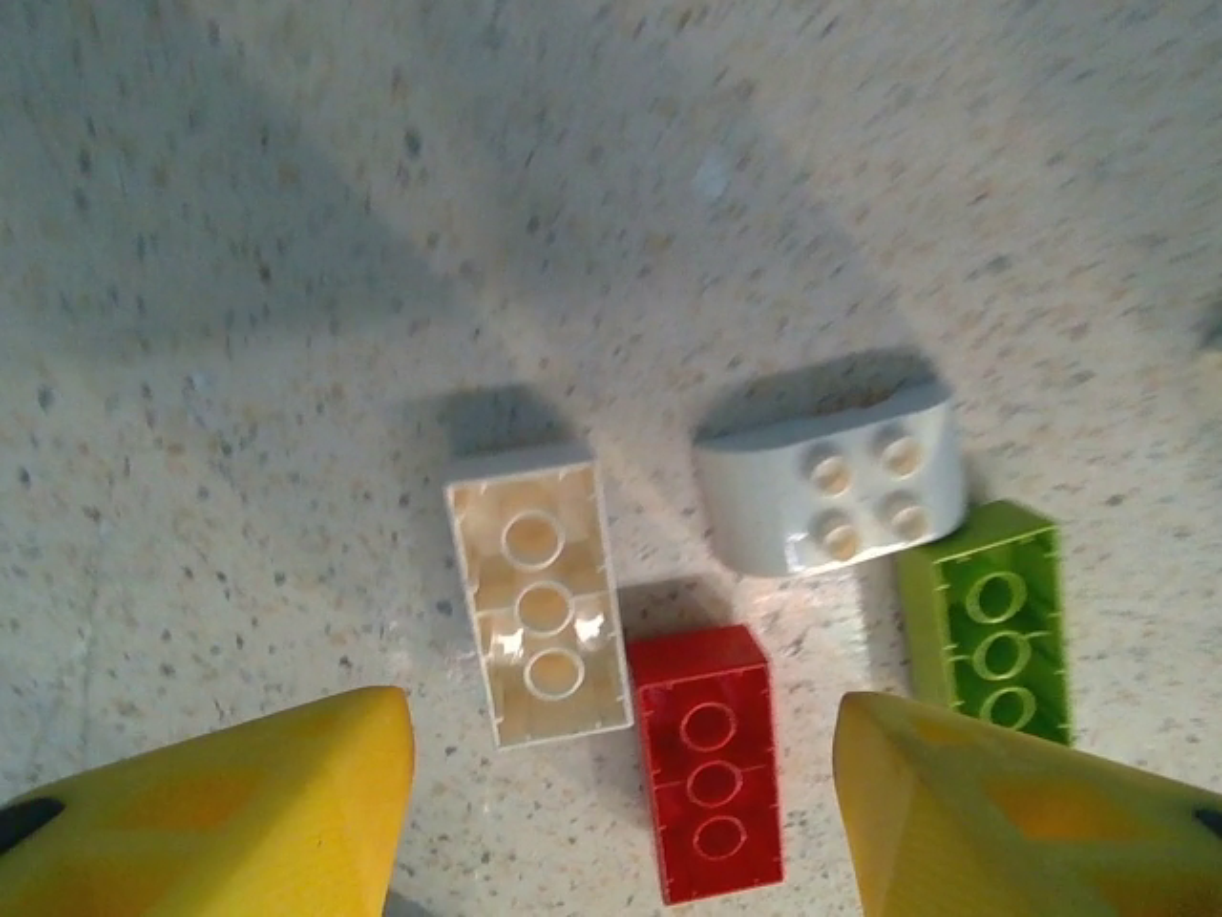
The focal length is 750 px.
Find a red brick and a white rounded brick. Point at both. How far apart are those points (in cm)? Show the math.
Red brick: at (711, 784), depth ≈ 18.0 cm
White rounded brick: at (831, 497), depth ≈ 16.1 cm
Gap across the image ≈ 7.4 cm
Depth gap = 18.0 - 16.1 = 1.9 cm
Straight-line distance = √(gap across the image² + depth gap²) = √(7.4² + 1.9²) = 7.6 cm
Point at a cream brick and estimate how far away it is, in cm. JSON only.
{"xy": [539, 608], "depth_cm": 16.0}
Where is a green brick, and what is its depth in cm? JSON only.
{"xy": [991, 619], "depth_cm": 17.4}
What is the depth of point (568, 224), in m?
0.161
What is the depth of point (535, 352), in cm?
16.7
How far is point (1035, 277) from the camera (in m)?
0.178
